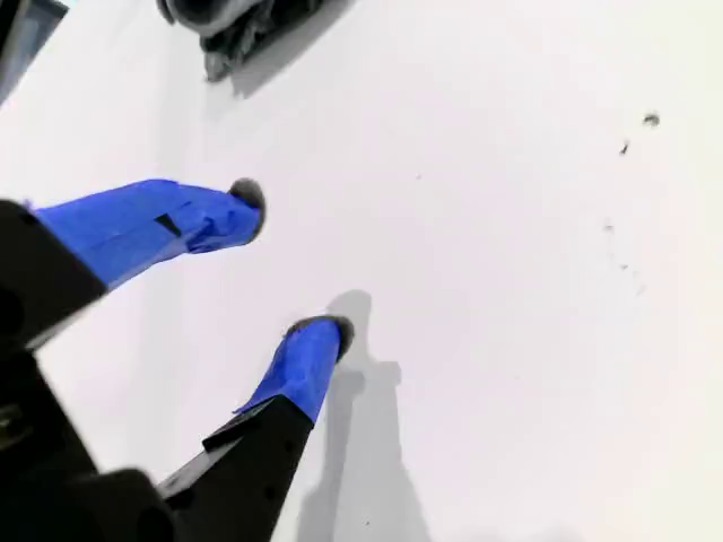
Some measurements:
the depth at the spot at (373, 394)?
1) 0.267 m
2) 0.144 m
2)
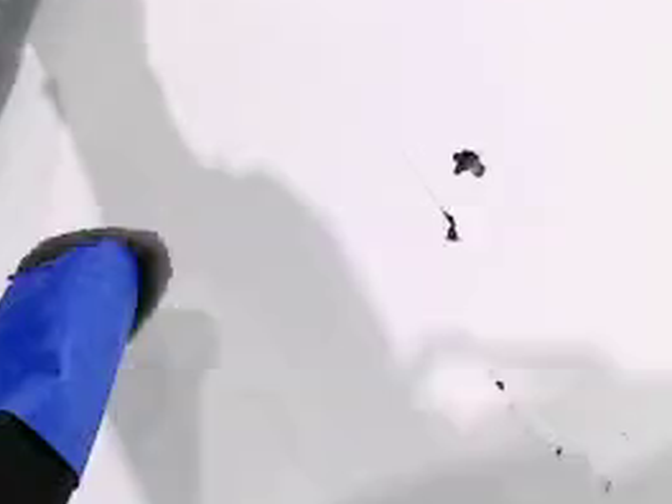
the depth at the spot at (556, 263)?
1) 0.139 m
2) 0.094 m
1)
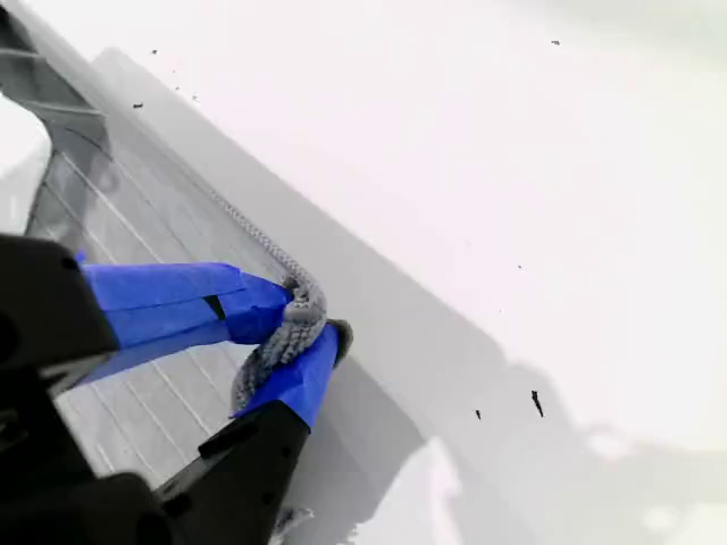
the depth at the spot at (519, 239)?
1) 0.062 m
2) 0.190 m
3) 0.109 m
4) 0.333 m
2)
